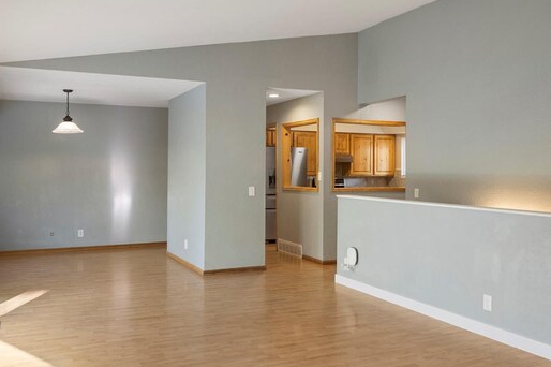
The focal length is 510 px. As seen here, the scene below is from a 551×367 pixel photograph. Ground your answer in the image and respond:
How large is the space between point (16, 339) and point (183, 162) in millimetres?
3626

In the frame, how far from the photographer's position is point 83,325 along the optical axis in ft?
14.2

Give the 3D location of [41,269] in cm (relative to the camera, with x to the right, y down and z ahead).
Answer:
(-310, 114, 664)

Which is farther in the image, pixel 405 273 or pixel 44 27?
pixel 405 273

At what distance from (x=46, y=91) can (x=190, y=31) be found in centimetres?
277

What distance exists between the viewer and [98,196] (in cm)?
832

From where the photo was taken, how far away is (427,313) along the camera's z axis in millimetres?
4777

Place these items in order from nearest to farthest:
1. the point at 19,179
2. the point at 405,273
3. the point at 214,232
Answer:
1. the point at 405,273
2. the point at 214,232
3. the point at 19,179

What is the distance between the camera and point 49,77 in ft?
19.3

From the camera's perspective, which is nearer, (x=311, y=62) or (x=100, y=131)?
(x=311, y=62)

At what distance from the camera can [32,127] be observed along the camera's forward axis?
781 cm

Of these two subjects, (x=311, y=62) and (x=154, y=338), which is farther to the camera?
(x=311, y=62)

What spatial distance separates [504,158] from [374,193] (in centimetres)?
268

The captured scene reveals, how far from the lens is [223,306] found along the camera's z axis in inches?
197

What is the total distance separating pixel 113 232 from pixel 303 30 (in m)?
4.62

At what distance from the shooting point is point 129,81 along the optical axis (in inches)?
241

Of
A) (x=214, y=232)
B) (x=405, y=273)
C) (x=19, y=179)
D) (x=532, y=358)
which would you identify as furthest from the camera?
(x=19, y=179)

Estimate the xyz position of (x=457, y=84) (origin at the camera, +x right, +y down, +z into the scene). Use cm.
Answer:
(205, -112, 576)

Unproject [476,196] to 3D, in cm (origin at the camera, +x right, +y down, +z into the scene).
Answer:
(215, 14, 551)

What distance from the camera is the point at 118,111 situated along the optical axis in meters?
8.42

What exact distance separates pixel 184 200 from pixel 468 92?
3915 mm

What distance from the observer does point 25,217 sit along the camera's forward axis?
780 cm

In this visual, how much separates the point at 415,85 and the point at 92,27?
387 centimetres
